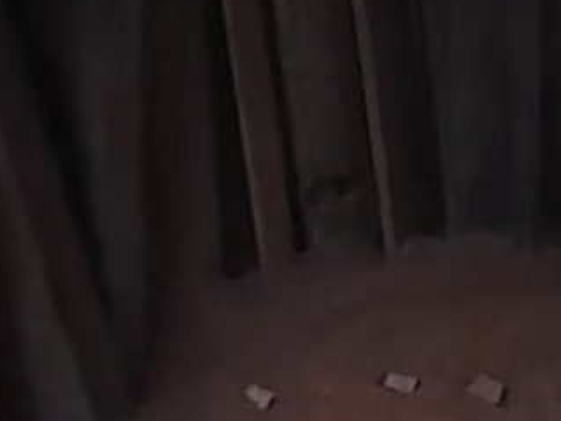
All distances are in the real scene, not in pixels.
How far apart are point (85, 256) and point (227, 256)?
197 mm

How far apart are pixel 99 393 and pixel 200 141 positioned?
1.187ft

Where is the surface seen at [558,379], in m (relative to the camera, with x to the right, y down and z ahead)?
(0.363, 0.222, 1.440)

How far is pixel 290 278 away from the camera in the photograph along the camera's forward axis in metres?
1.591

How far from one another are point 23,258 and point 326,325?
39.9cm

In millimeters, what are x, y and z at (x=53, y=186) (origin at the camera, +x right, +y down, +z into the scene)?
(-284, -30, 1465)

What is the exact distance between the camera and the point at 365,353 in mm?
1483

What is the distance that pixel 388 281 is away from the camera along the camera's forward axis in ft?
5.127

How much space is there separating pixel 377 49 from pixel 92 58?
0.398m

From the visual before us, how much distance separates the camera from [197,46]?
1.552m

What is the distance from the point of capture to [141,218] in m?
1.517

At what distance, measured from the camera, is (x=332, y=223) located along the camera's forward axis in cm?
163.0

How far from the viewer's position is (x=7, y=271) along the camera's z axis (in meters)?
1.425

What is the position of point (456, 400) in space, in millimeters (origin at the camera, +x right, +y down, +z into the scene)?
(224, 242, 1414)

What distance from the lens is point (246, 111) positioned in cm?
160.3

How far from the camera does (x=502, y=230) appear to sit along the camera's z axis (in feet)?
5.239

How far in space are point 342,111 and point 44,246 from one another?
465 millimetres

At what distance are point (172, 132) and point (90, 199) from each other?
141 millimetres
